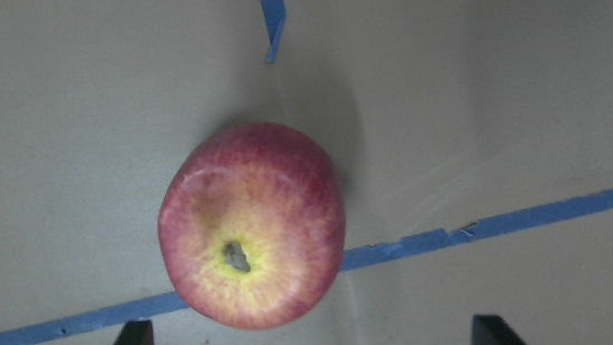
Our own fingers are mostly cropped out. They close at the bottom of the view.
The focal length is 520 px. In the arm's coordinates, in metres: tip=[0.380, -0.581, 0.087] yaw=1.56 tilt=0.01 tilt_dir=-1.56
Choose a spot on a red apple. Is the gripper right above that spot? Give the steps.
Red apple: pixel (252, 217)
Going straight down, the gripper lands at: (304, 295)
Offset right in the picture ~ -0.018 m
Offset up in the picture ~ 0.029 m
Picture right, in the arm's axes = (cos(yaw), sin(yaw)) = (cos(1.56), sin(1.56)) = (0.011, 1.000)
Picture up, in the arm's axes = (-sin(yaw), cos(yaw)) = (-1.000, 0.011)
Move = offset right * picture right + offset up * picture up = -0.018 * (0.011, 1.000) + 0.029 * (-1.000, 0.011) = (-0.029, -0.018) m
Goal = tip + move = (0.380, -0.581) + (-0.029, -0.018) = (0.351, -0.599) m
Length of the move = sqrt((-0.029)**2 + (-0.018)**2) = 0.034 m
Lined up (within 0.02 m)? 0.034 >= 0.02, so no
